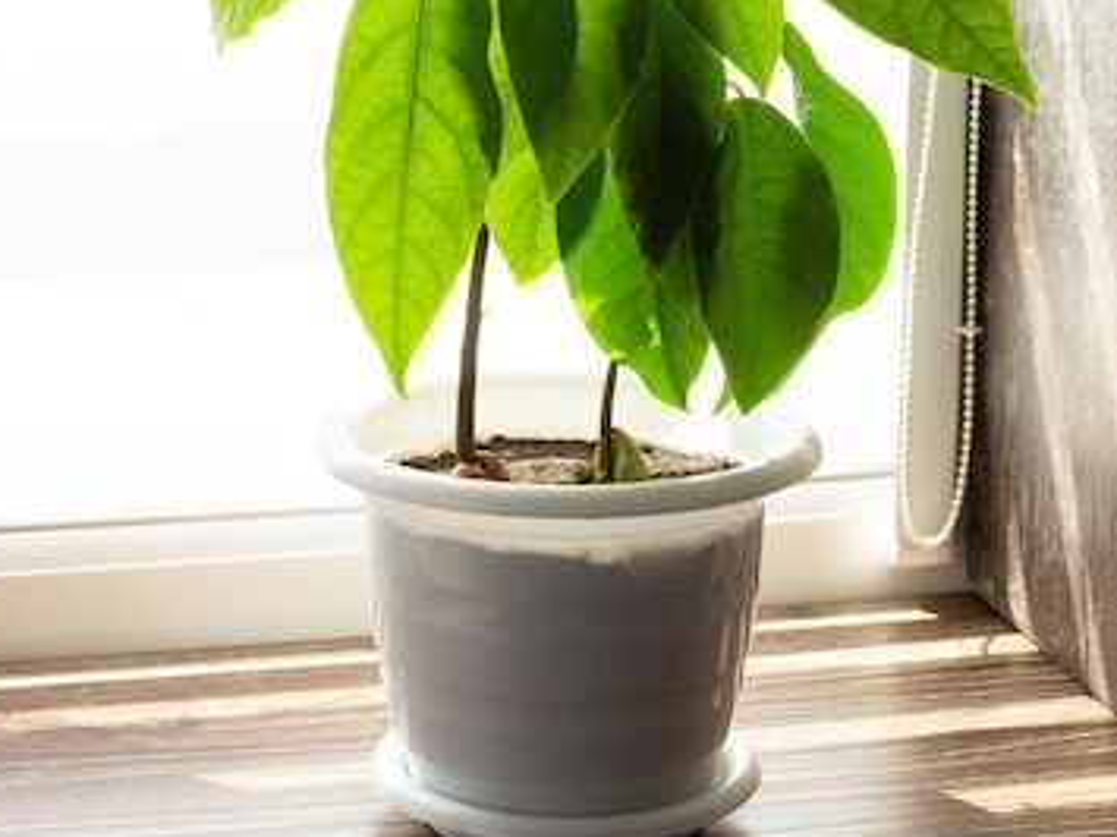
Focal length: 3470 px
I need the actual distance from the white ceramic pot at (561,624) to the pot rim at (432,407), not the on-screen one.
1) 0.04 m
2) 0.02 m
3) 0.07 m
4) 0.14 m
4
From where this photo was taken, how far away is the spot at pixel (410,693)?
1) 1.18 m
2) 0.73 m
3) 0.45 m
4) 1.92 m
1
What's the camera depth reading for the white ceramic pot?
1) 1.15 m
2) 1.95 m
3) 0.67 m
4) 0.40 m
1
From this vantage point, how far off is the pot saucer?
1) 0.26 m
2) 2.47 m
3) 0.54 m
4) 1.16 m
4
